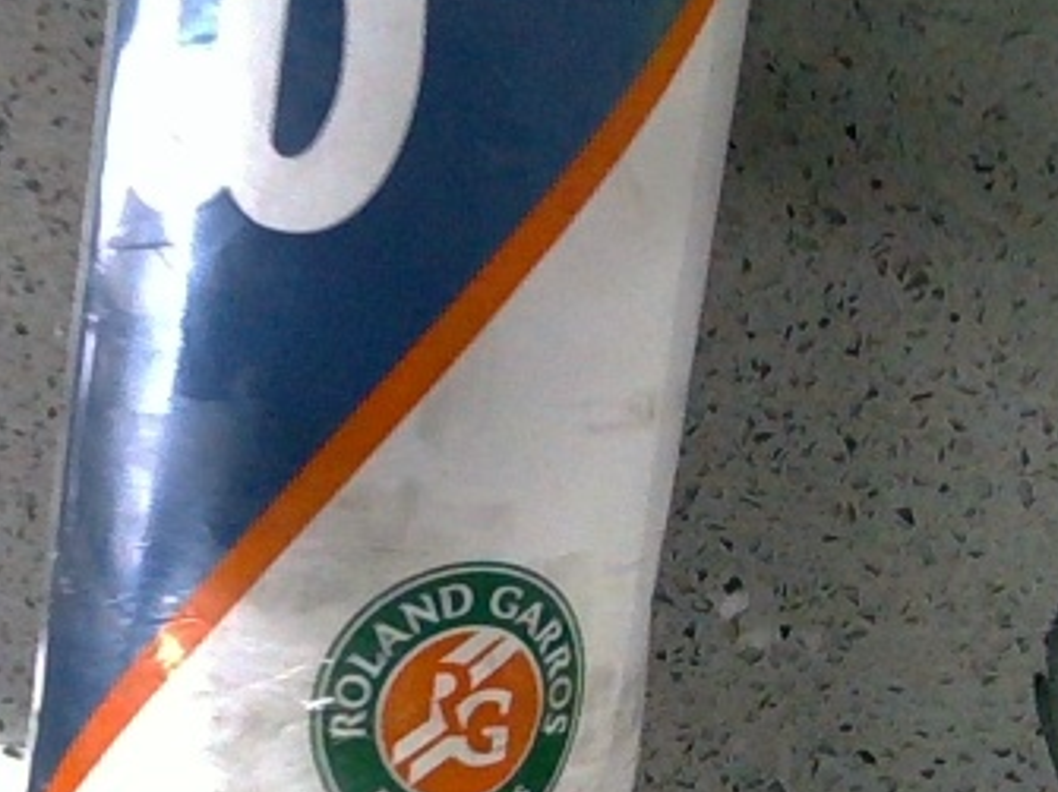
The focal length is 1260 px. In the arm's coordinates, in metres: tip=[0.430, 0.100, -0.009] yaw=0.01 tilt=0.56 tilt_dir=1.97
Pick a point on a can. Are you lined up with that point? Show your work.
Can: at (393, 443)
Spot straight below the gripper: (519, 570)
Offset right in the picture ≈ -0.011 m
Offset up in the picture ≈ 0.012 m
Picture right, in the arm's axes = (cos(yaw), sin(yaw)) = (cos(0.01), sin(0.01)) = (1.000, 0.010)
Picture up, in the arm's axes = (-sin(yaw), cos(yaw)) = (-0.010, 1.000)
Move = offset right × picture right + offset up × picture up = -0.011 × (1.000, 0.010) + 0.012 × (-0.010, 1.000) = (-0.011, 0.012) m
New position = tip + move = (0.430, 0.100) + (-0.011, 0.012) = (0.419, 0.112) m
Length of the move = √((-0.011)² + 0.012²) = 0.016 m
Lined up (within 0.02 m)? 0.016 < 0.02, so yes
